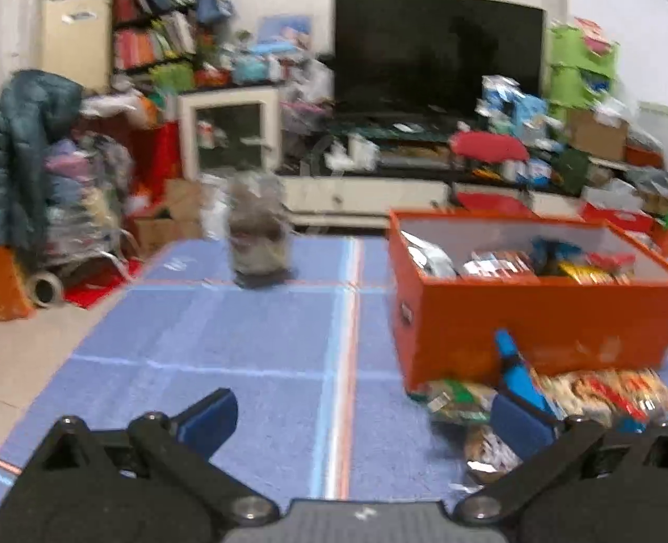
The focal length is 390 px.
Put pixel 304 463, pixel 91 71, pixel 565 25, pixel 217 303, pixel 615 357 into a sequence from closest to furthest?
pixel 304 463
pixel 615 357
pixel 217 303
pixel 565 25
pixel 91 71

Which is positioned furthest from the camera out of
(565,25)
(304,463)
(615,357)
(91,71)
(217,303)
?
(91,71)

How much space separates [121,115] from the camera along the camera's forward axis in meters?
1.370

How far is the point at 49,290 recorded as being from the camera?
1198mm

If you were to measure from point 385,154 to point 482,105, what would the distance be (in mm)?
503

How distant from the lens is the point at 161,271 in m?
0.529

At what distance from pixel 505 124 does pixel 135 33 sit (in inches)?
80.36

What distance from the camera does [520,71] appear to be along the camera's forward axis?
1540mm

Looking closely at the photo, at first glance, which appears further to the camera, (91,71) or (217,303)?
(91,71)

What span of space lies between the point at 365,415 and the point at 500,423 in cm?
17.3

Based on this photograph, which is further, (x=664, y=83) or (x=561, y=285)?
(x=664, y=83)

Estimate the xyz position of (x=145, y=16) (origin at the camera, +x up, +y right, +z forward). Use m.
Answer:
(1.433, -1.087, 1.661)

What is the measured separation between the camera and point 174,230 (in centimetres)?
141.4

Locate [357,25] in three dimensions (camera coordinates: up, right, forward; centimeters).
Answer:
(116.8, 8.3, 159.6)

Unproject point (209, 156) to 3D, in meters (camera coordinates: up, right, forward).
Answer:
(0.561, -0.613, 1.789)

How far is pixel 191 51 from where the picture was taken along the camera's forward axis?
1.710 metres

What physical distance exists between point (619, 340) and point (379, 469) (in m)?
0.240

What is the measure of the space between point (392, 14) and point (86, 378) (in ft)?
6.107

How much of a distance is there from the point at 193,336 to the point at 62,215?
1.125m

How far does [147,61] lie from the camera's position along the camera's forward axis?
1.795 m

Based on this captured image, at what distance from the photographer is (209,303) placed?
1.462 ft

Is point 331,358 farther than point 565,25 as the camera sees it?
No

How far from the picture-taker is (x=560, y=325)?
268mm
